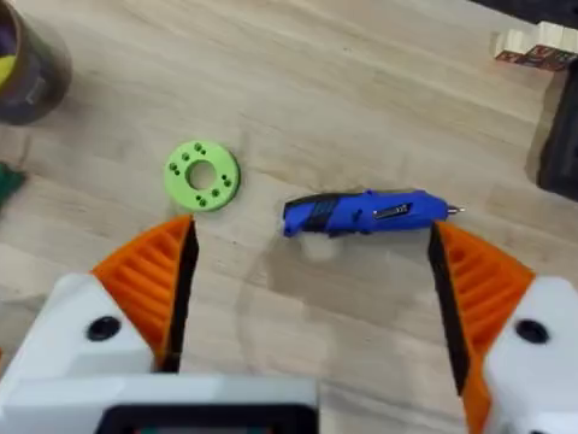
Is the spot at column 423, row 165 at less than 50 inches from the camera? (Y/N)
Y.
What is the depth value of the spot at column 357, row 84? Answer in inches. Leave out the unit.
22.4
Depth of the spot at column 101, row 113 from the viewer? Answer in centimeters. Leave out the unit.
56.3
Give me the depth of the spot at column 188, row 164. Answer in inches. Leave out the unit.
21.3
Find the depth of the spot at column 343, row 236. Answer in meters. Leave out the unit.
0.559
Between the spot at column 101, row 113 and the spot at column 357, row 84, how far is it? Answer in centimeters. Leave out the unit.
32.7
